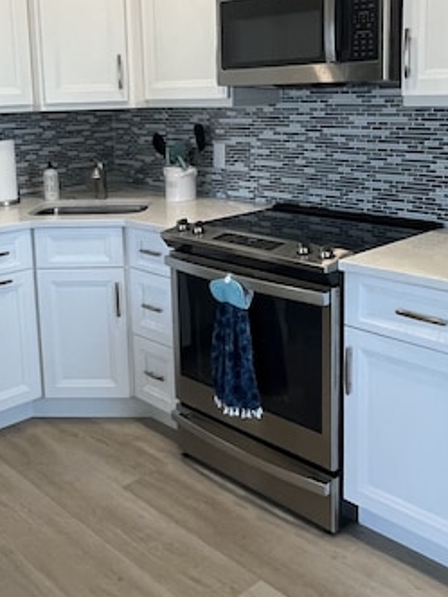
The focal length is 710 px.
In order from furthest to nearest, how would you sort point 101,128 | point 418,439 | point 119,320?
1. point 101,128
2. point 119,320
3. point 418,439

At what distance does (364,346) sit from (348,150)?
0.91 metres

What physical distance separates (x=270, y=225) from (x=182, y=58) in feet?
2.77

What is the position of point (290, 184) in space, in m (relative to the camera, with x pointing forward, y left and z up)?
(2.98, -0.28, 0.49)

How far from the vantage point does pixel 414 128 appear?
2.52m

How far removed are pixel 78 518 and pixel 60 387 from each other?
768 millimetres

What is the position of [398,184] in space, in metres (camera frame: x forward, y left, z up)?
(2.62, -0.64, 0.43)

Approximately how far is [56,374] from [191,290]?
847mm

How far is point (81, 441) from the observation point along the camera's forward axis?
9.88 feet

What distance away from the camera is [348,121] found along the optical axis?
8.89 feet

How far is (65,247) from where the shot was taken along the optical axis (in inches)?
116

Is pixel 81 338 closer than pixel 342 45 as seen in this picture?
No

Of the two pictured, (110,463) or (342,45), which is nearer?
(342,45)

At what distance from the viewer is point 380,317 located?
2125 millimetres

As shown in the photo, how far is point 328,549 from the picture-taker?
7.69 ft

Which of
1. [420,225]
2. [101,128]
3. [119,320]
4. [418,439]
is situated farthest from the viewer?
[101,128]

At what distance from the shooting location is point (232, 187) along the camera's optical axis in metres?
3.23

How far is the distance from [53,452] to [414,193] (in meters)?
1.73

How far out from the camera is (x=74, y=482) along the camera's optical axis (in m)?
2.70

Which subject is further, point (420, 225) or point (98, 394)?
point (98, 394)

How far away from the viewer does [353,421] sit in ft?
7.50

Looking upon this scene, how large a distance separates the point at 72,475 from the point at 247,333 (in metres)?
0.91

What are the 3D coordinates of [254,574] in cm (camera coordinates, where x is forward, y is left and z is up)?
(223, -8, -80)
